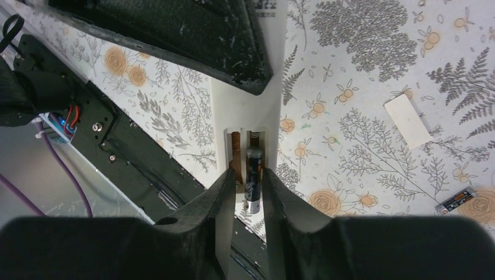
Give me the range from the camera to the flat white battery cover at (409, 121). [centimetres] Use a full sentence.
From the viewpoint of this photo, the flat white battery cover at (409, 121) is 27.8 cm away.
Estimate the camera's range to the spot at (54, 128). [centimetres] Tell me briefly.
The spot at (54, 128) sits 43.7 cm from the camera.
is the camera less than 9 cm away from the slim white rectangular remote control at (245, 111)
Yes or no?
no
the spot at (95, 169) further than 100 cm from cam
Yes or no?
no
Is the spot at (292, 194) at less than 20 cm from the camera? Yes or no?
yes
